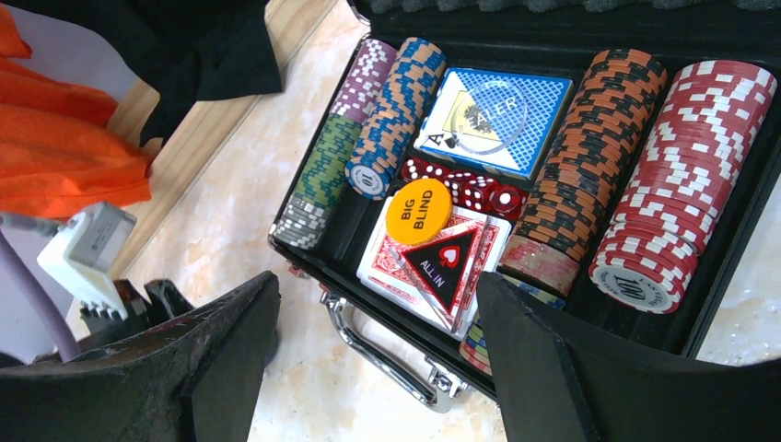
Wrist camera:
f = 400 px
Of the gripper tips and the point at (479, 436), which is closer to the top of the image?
the gripper tips
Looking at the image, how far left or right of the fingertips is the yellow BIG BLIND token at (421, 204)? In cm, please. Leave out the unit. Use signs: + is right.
2.4
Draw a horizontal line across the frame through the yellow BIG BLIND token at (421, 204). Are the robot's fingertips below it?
yes
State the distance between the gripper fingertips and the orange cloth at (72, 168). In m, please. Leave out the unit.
0.436
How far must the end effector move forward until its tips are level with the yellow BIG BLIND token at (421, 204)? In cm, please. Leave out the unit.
9.8
